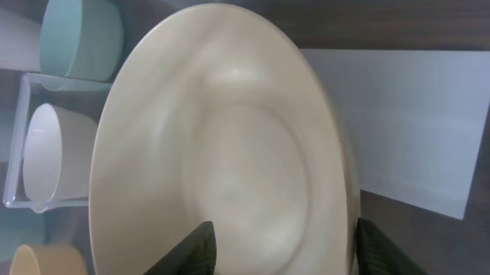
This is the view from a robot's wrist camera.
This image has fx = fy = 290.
Which side, left or right, should the arm veer to deliberately nudge the yellow bowl seen at (x=47, y=270)? Return JSON. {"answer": "left"}
In a selfie-style mirrored version of this photo, is the yellow bowl seen at (x=47, y=270) on the left side? Return JSON. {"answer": "no"}
If one sentence says the white bowl seen at (x=61, y=135) is not left of centre and another says the white bowl seen at (x=61, y=135) is not right of centre, which sentence is correct, the second or the first? Return JSON. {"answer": "the second"}
Does hugging the left side of the frame give more or less clearance from the white bowl seen at (x=61, y=135) than hugging the right side? Return JSON. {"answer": "less"}
